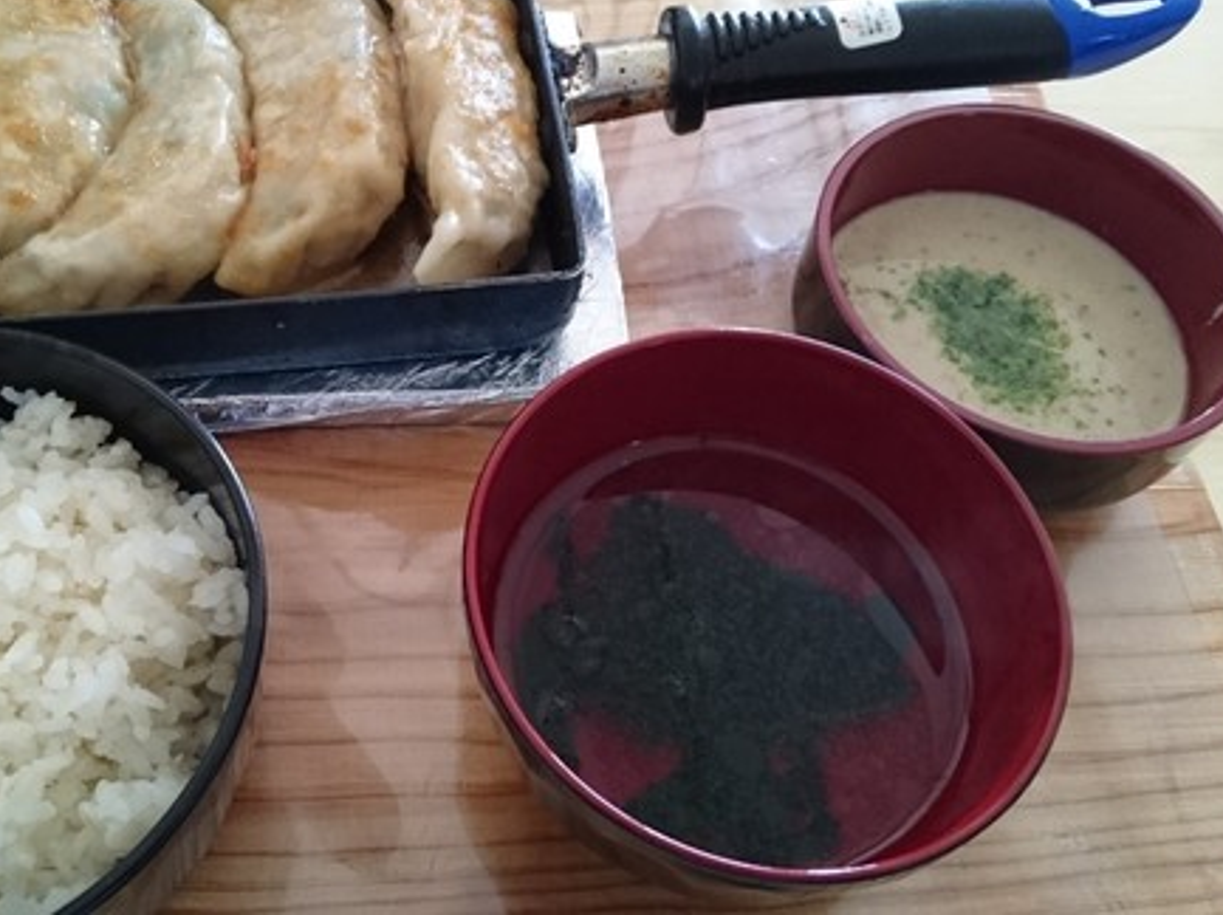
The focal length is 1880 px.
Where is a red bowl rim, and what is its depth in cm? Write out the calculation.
Pixel: (656, 837)
Opposite edges: (464, 526), (1052, 741)
Size in the image = sqrt((1052 - 464)^2 + (741 - 526)^2) = 626 px
Real size ≈ 10.7 cm
Depth = focal length * real size / size in the image = 1880 * 10.7 / 626 = 32.1 cm
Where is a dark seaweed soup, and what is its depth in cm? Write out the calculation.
Pixel: (738, 653)
Opposite edges: (523, 529), (947, 772)
Size in the image = sqrt((947 - 523)^2 + (772 - 529)^2) = 489 px
Real size ≈ 9.4 cm
Depth = focal length * real size / size in the image = 1880 * 9.4 / 489 = 36.1 cm
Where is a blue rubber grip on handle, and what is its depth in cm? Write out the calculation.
Pixel: (919, 38)
Opposite edges: (670, 66), (1196, 4)
Size in the image = sqrt((1196 - 670)^2 + (66 - 4)^2) = 530 px
Real size ≈ 11.9 cm
Depth = focal length * real size / size in the image = 1880 * 11.9 / 530 = 42.2 cm
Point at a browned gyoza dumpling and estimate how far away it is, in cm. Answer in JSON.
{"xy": [309, 114], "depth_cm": 42.6}
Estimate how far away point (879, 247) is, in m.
0.437
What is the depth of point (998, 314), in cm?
42.7
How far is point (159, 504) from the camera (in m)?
0.368
